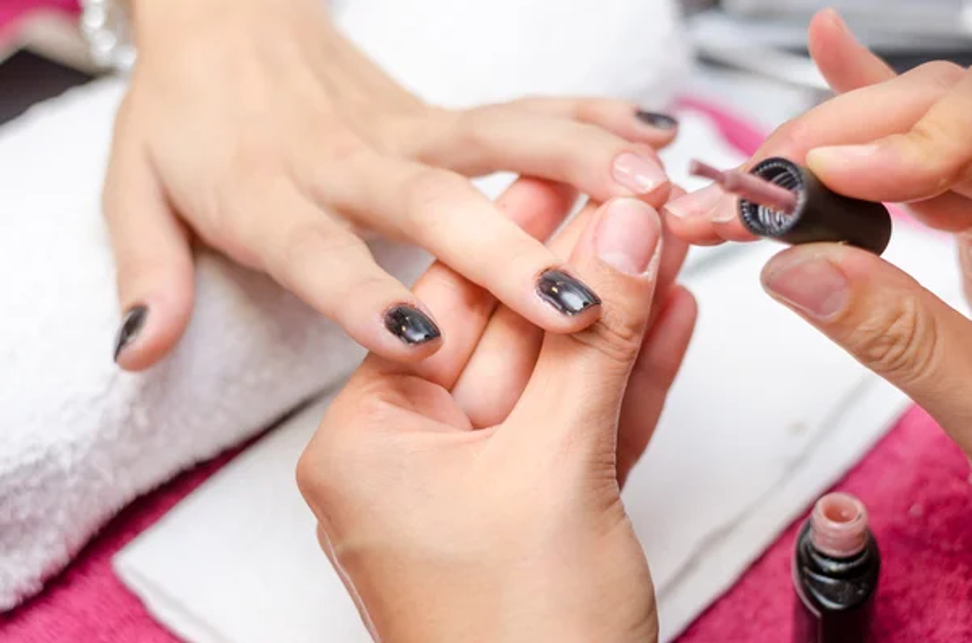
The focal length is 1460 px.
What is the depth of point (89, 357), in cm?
40.6
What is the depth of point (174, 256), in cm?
42.1
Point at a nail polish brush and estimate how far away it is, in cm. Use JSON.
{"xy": [801, 206], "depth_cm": 31.1}
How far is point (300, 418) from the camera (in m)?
0.453
